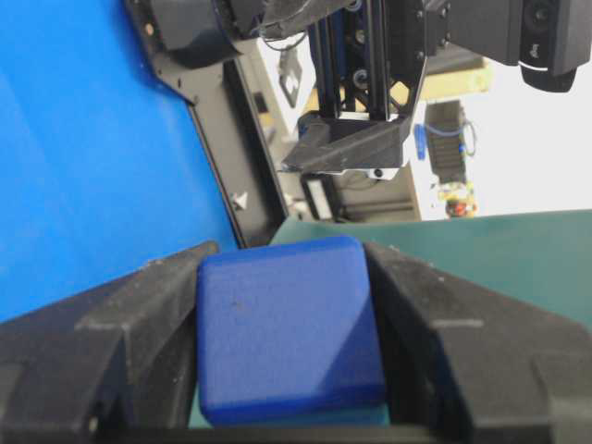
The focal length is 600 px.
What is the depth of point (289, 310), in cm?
11.5
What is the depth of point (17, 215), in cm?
48.5
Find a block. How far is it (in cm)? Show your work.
Pixel: (289, 328)
Endpoints: (197, 340), (375, 329)
Size in the image = sqrt((375 - 197)**2 + (340 - 329)**2) = 178 px
Physical size ~ 3.4 cm
Depth = focal length * physical size / size in the image = 600 * 3.4 / 178 = 11.5 cm
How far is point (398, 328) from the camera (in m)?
0.117
